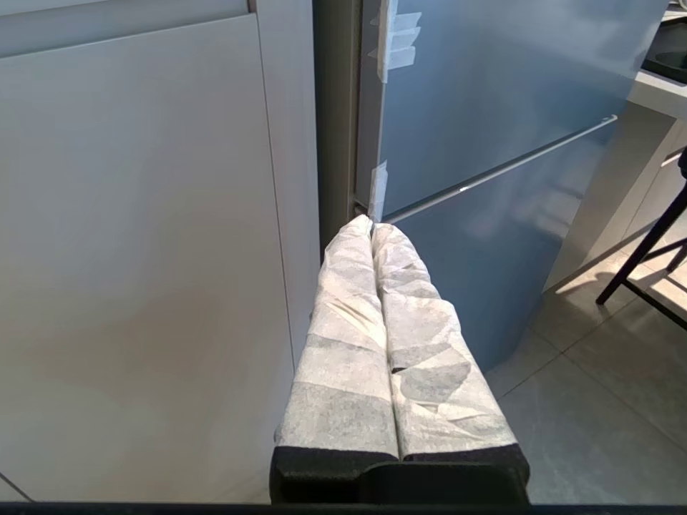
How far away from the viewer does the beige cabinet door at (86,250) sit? Roughly 525 millimeters.
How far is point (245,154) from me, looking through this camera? I'd say 577 millimeters.
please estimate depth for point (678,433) 1315 millimeters.
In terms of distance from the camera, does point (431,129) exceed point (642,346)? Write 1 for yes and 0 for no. 0
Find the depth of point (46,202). Maybe 470 millimeters.
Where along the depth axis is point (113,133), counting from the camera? Maybe 472 millimeters.
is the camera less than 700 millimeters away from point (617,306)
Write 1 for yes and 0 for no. 0
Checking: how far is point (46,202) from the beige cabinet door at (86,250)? Estimated: 74 millimeters.
